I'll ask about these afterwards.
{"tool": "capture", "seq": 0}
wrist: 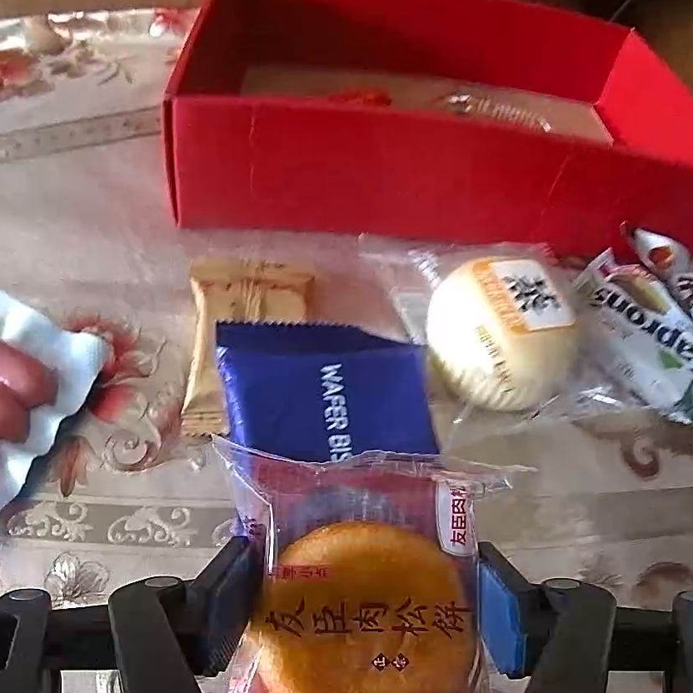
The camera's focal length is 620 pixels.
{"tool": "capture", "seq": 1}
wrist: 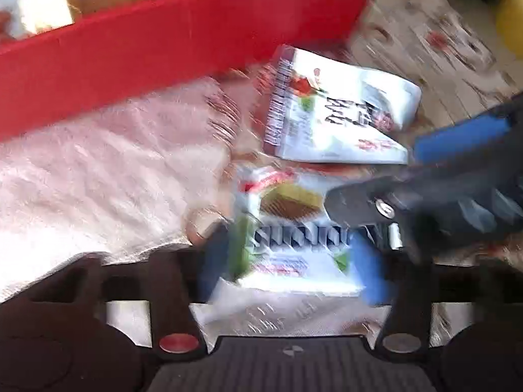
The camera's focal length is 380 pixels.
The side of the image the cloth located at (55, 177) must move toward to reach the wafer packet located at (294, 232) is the right.
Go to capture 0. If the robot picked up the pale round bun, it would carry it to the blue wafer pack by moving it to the left in the frame.
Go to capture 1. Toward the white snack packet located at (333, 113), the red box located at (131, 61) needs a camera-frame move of 0.107 meters right, 0.025 meters down and 0.031 meters forward.
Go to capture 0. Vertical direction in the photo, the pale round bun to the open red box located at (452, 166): up.
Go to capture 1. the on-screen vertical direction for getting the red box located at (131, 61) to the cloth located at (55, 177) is down
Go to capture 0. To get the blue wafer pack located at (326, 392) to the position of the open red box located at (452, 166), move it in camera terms 0.050 meters right, 0.097 meters up and 0.037 meters forward.
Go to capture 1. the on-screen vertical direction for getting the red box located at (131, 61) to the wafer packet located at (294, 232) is down
